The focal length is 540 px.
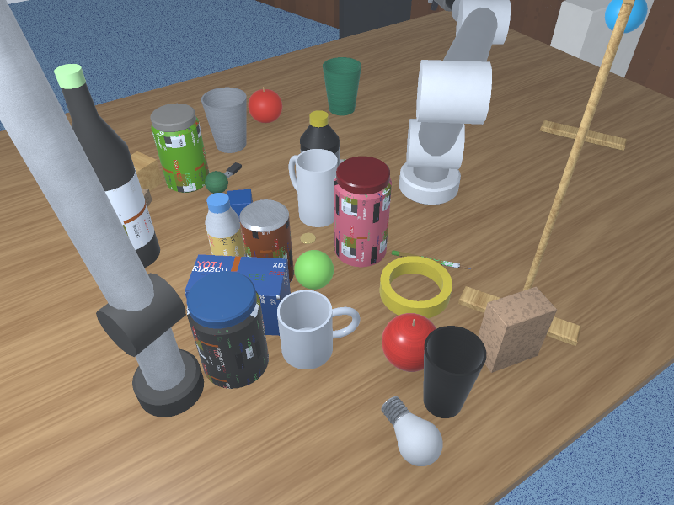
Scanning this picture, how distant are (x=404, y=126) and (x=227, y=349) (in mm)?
680

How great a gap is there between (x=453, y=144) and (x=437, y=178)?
3.07 inches

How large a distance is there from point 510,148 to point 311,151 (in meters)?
0.430

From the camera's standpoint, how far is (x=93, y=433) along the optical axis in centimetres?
62.3

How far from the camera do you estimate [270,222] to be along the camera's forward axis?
70.5 cm

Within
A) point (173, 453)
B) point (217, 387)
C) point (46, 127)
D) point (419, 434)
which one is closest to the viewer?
point (46, 127)

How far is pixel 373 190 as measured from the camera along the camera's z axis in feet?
2.350

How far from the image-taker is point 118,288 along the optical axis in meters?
0.516

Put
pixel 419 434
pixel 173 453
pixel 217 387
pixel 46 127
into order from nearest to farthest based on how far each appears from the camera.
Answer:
pixel 46 127 → pixel 419 434 → pixel 173 453 → pixel 217 387

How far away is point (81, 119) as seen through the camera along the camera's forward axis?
66.0cm

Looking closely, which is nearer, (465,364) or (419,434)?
(419,434)

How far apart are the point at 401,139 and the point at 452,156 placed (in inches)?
9.09

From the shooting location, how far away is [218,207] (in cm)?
72.9

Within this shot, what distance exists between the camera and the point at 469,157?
1028 millimetres

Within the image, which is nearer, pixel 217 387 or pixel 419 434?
pixel 419 434

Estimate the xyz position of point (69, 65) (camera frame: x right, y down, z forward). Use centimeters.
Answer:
(-31.8, -22.3, 64.0)

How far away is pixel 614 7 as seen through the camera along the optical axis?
0.556 meters

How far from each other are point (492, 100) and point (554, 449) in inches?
31.97

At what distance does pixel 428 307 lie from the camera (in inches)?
28.63

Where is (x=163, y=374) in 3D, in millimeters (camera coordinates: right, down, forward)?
(-195, 138, 604)

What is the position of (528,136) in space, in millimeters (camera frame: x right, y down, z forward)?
(385, -232, 1081)

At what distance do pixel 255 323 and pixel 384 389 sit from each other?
183mm
